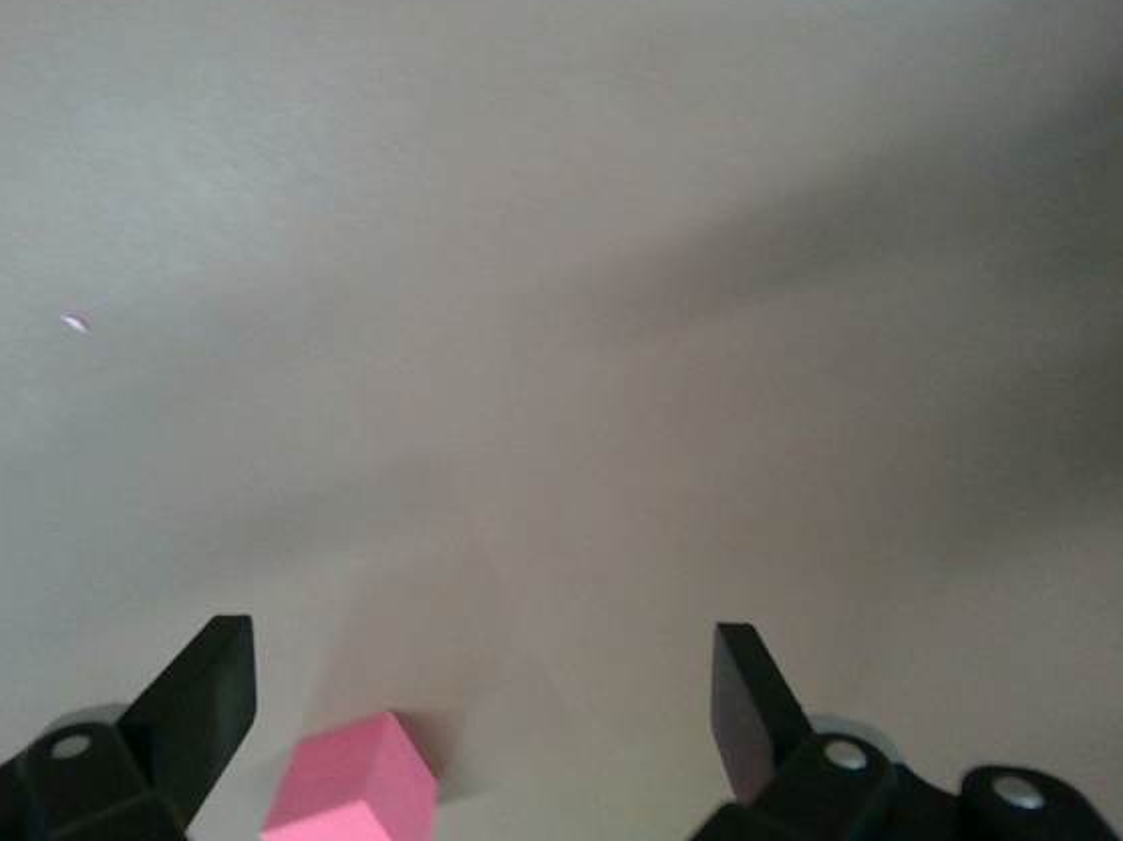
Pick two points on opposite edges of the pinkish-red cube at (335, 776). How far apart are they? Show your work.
Actual span ≈ 8.0 cm
Edges: (282, 776), (433, 776)
Apparent span = 433 - 282 = 151 px
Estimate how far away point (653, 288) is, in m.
0.341
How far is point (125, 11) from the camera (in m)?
0.307
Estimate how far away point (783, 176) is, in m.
0.324
